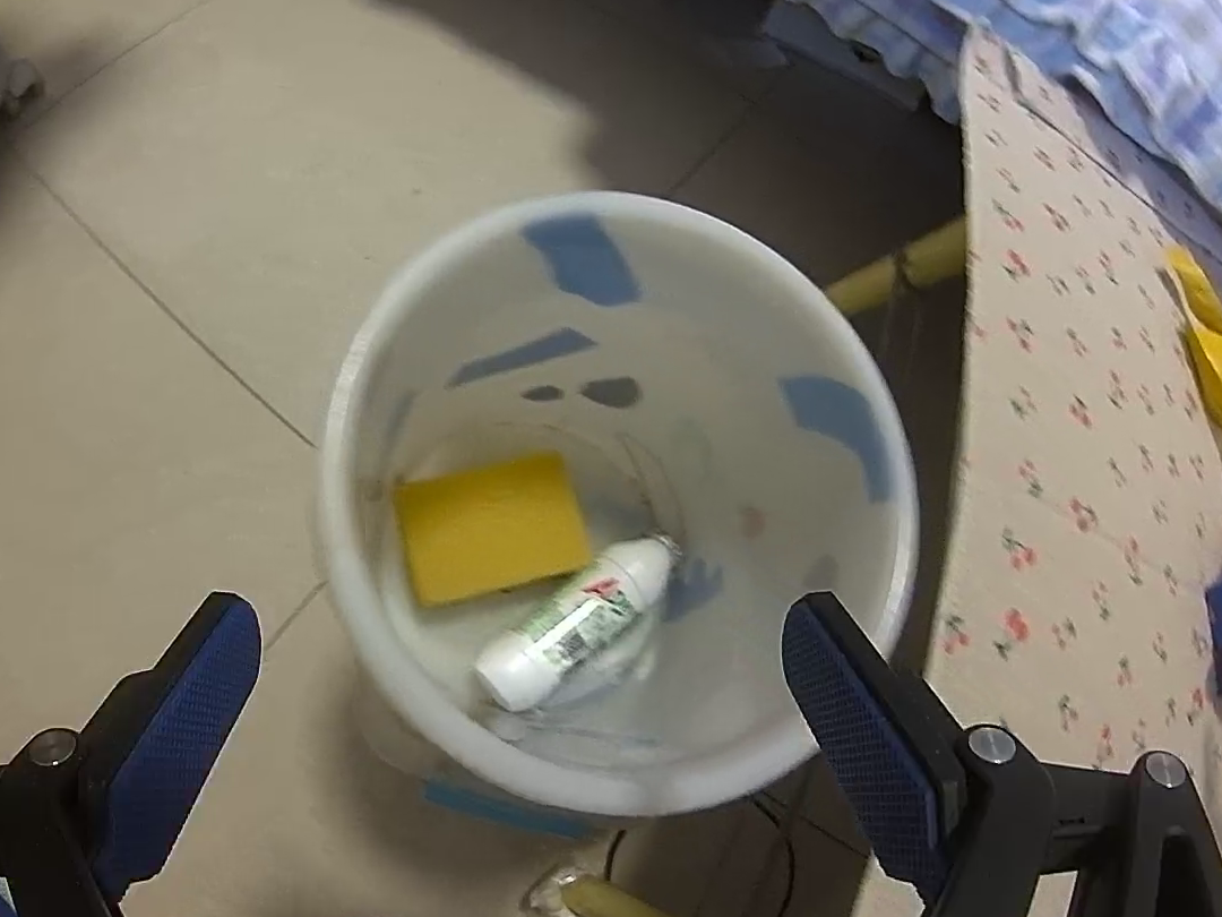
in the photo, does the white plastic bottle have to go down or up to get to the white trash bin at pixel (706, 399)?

up

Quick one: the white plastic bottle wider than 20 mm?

yes

